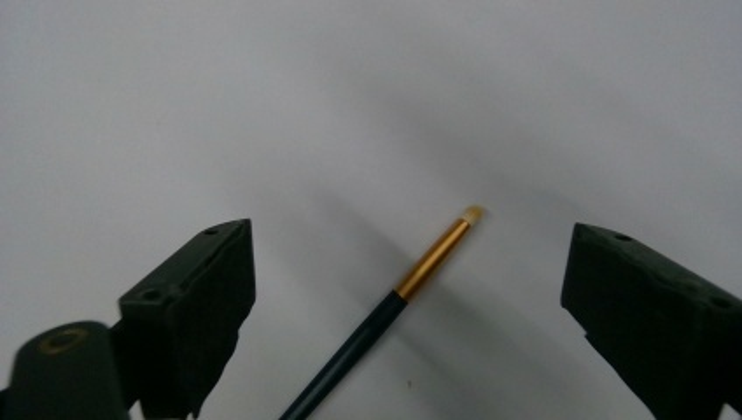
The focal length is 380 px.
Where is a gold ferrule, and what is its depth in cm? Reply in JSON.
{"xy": [431, 261], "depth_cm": 13.5}
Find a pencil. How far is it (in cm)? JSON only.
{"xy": [392, 305], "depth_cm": 13.3}
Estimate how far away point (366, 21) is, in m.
0.16
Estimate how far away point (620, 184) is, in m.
0.14
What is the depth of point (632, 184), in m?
0.14
